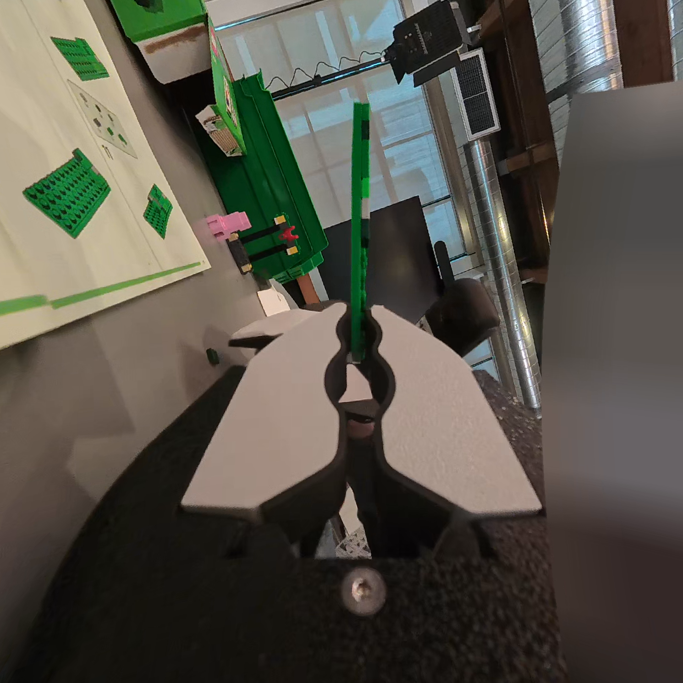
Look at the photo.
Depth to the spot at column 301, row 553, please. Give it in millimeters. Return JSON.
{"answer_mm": 231}

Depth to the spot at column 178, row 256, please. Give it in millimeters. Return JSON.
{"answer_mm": 225}

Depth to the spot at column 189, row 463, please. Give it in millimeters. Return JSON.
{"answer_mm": 73}

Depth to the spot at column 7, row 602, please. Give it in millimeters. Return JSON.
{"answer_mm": 66}

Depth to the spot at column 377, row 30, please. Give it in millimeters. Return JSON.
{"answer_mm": 3771}

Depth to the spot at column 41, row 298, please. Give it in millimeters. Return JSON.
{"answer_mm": 80}

